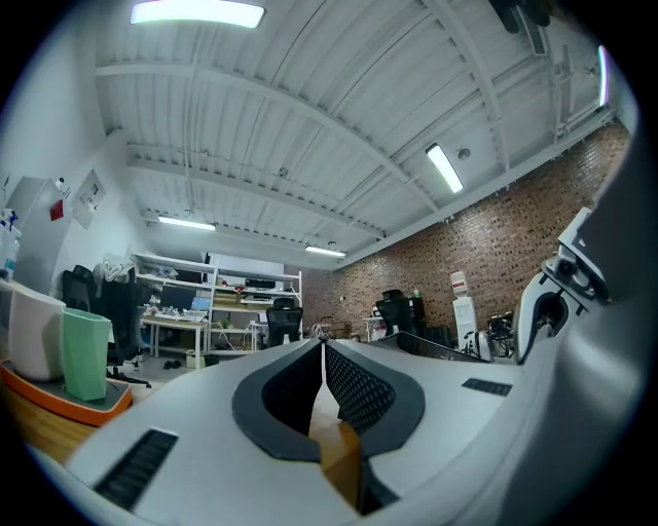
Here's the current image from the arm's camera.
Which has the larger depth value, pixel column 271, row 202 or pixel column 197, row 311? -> pixel column 271, row 202
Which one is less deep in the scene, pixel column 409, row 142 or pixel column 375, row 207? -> pixel column 409, row 142
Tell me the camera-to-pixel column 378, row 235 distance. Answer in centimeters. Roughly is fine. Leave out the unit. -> 398
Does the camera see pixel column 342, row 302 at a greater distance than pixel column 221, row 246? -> Yes.
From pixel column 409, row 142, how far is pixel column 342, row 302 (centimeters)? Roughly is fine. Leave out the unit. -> 475
